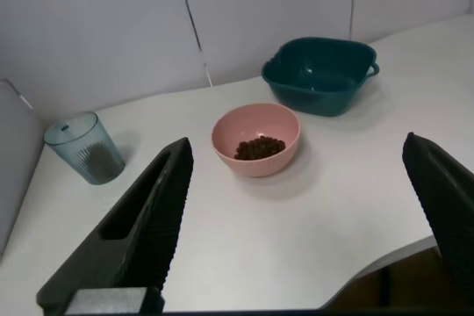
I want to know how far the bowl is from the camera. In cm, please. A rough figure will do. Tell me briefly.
The distance between the lens and the bowl is 50 cm.

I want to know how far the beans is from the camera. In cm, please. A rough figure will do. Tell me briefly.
The distance between the lens and the beans is 49 cm.

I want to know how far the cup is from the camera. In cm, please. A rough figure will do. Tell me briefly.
The distance between the lens and the cup is 45 cm.

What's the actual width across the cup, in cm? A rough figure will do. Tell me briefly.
A gripper closing on the cup needs an opening of about 8 cm.

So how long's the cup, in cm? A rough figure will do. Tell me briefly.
The real-world length of the cup comes to approximately 13 cm.

